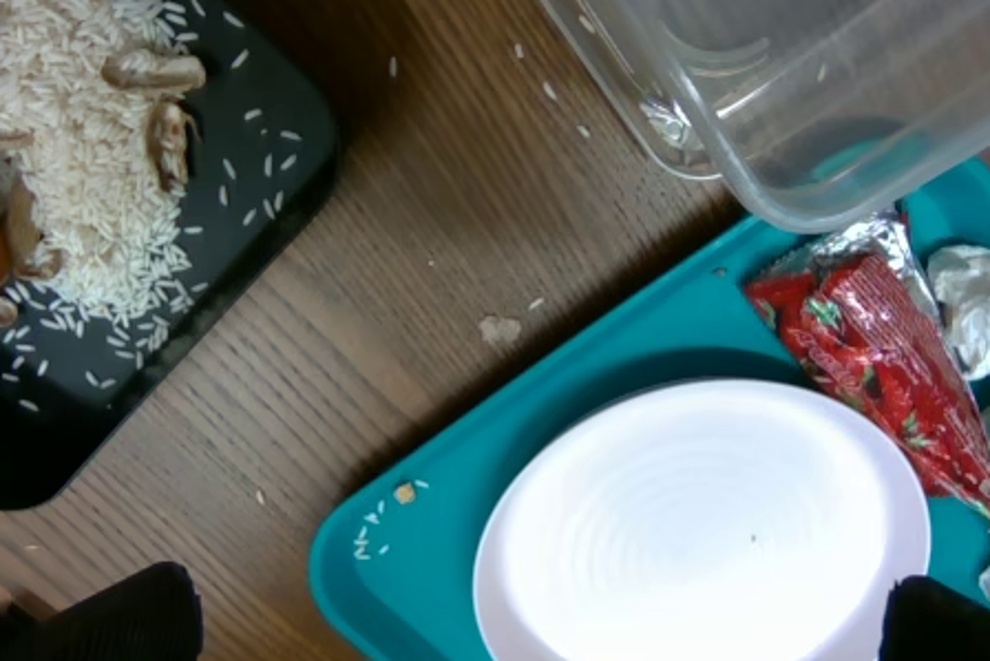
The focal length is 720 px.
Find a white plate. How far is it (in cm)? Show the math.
Position in the image: (706, 536)
Edge pixels: (478, 561), (927, 561)
Apparent size = 927 - 478 = 449 px
Physical size ~ 18.5 cm
Distance from the camera = focal length * physical size / apparent size = 720 * 18.5 / 449 = 29.7 cm
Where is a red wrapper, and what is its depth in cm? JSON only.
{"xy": [834, 301], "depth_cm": 24.1}
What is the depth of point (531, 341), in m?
0.272
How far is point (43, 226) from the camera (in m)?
0.233
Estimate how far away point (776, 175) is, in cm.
24.3
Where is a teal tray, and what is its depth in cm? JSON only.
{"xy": [686, 332], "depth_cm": 26.9}
